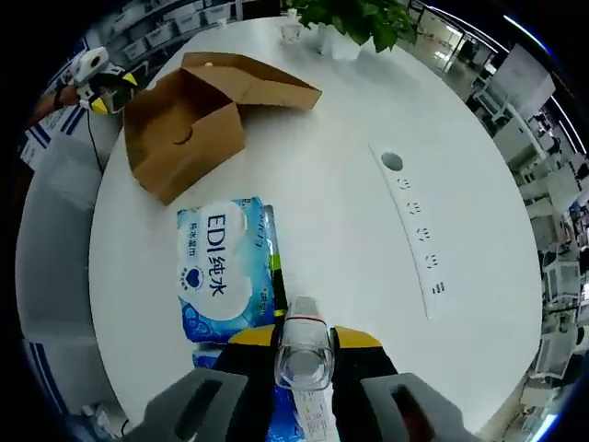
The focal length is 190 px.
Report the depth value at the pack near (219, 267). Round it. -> 6 inches
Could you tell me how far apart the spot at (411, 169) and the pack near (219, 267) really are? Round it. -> 13 inches
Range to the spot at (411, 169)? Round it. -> 11 inches
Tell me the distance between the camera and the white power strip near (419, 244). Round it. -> 10 inches
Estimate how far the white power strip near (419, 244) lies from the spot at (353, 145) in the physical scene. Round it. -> 7 inches
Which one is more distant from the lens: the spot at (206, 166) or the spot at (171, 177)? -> the spot at (206, 166)
